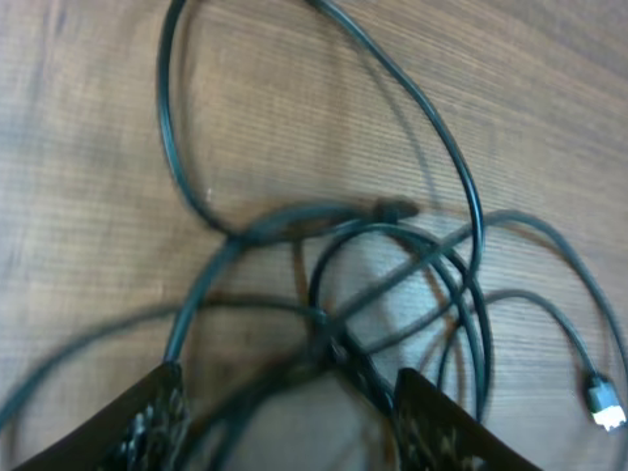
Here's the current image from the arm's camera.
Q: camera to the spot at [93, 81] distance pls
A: 11.5 cm
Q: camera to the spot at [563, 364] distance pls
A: 21.8 cm
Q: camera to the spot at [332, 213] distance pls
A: 15.3 cm
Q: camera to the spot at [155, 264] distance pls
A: 12.3 cm
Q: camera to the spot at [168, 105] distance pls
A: 12.5 cm
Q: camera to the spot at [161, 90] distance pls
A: 12.4 cm
